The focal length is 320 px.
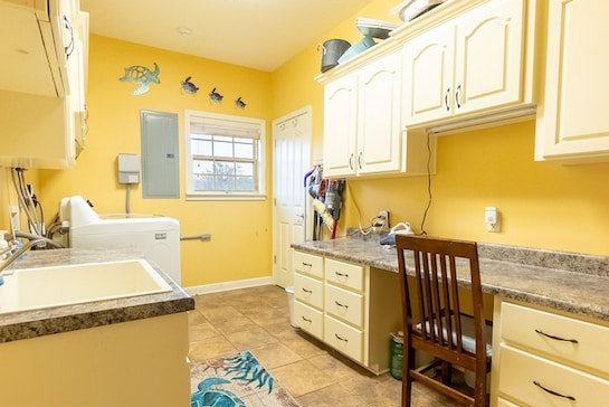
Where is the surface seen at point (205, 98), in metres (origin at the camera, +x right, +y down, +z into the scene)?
(-1.19, -1.24, 3.71)

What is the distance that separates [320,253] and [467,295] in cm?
98

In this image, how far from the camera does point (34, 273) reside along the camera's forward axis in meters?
1.24

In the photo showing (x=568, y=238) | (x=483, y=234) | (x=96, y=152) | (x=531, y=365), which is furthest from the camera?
(x=96, y=152)

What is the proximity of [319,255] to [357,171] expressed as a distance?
0.70 meters

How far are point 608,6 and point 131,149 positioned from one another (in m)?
3.63

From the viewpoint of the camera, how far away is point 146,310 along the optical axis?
0.85 m

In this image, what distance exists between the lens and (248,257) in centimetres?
408

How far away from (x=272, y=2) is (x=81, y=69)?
1.66 meters

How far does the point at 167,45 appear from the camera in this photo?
3376 millimetres

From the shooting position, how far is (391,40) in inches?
82.8

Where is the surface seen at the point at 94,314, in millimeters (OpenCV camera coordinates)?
(-544, 287, 790)

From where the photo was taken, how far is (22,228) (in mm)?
2131

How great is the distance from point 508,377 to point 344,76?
2155 millimetres

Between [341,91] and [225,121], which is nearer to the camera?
[341,91]

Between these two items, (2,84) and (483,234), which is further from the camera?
(483,234)

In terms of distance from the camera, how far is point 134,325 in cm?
85

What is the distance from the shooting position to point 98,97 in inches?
123

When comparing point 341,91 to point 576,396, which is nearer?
point 576,396

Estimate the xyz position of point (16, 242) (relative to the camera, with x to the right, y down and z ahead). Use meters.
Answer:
(-1.22, 0.16, 1.27)

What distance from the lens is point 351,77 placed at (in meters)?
2.48

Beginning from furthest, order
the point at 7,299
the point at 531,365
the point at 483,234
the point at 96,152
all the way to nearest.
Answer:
the point at 96,152 → the point at 483,234 → the point at 531,365 → the point at 7,299

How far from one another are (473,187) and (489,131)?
0.35 m
